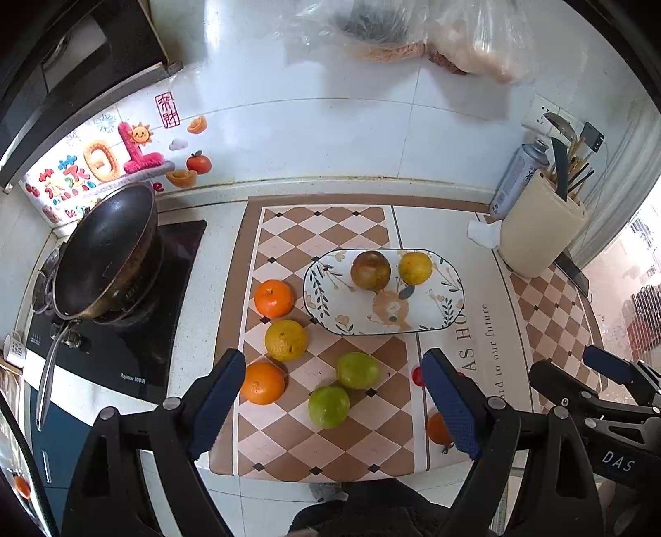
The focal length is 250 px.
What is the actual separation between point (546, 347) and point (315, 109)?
645mm

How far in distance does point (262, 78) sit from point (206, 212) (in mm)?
334

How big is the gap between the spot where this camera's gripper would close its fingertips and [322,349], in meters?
0.26

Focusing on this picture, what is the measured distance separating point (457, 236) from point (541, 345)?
303mm

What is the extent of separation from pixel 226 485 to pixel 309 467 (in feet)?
3.11

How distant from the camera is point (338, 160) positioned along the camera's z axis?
485 millimetres

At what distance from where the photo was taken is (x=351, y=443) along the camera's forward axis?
307mm

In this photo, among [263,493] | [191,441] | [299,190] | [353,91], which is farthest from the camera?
[263,493]

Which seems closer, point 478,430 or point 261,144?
point 478,430

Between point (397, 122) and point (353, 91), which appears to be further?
point (397, 122)

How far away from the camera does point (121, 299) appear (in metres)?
0.32

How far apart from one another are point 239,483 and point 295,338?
1.02 meters

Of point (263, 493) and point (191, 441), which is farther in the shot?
point (263, 493)

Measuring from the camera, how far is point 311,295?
0.40 metres

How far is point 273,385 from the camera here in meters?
0.31

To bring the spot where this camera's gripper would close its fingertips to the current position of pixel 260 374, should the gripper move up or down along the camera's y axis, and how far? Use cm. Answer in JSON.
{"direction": "down", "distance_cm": 9.2}

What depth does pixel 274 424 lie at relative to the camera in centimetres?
31.9

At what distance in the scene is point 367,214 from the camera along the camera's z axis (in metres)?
0.53

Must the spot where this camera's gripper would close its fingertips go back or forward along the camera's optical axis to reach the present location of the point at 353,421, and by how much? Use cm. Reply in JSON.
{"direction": "forward", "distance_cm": 19.3}

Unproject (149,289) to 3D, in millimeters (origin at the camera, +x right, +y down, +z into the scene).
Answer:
(-330, 17, 369)

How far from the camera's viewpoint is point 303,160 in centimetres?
48.3

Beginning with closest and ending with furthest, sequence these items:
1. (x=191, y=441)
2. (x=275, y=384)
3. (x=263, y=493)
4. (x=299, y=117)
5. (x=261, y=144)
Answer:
(x=191, y=441), (x=275, y=384), (x=299, y=117), (x=261, y=144), (x=263, y=493)

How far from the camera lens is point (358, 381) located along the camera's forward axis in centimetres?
31.6

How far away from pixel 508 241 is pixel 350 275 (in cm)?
35.5

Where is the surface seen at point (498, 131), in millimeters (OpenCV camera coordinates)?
(355, -318, 387)

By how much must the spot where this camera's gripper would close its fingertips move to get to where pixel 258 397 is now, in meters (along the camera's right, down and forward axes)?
(-0.099, 0.122, 0.172)

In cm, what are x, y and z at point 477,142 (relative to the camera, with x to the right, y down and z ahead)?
(31.2, -29.8, 42.2)
